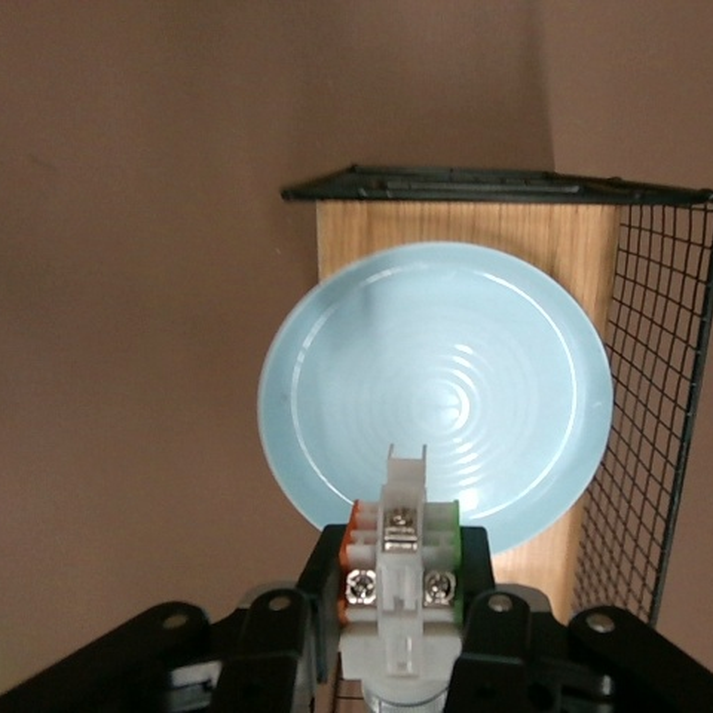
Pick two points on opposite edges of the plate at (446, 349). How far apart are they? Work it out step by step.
Real size ~ 18.0 cm
Edge pixels: (264, 366), (609, 416)
Apparent size = sqrt((609 - 264)**2 + (416 - 366)**2) = 349 px
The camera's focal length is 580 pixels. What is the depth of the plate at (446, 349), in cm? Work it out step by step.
Depth = focal length * real size / apparent size = 580 * 18.0 / 349 = 29.9 cm
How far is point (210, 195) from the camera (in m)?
0.42
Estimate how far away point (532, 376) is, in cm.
31.3
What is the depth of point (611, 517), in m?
0.53
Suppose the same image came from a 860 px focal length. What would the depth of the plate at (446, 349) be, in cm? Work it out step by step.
Depth = focal length * real size / apparent size = 860 * 18.0 / 349 = 44.4 cm
